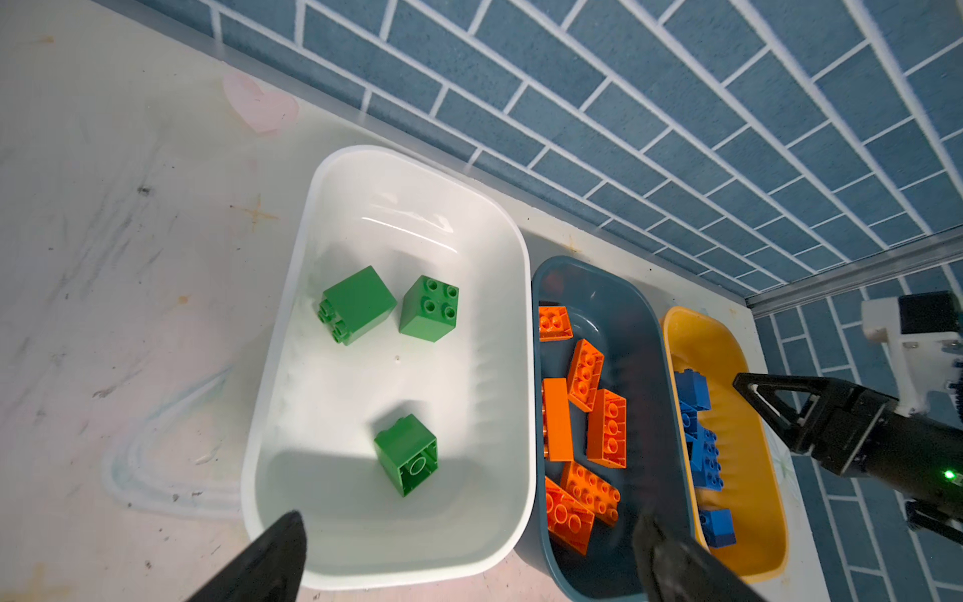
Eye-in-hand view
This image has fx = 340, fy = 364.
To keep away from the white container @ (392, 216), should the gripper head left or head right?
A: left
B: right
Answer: B
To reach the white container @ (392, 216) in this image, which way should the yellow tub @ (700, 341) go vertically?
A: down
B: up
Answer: B
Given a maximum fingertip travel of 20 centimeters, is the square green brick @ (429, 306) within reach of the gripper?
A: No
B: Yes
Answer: B
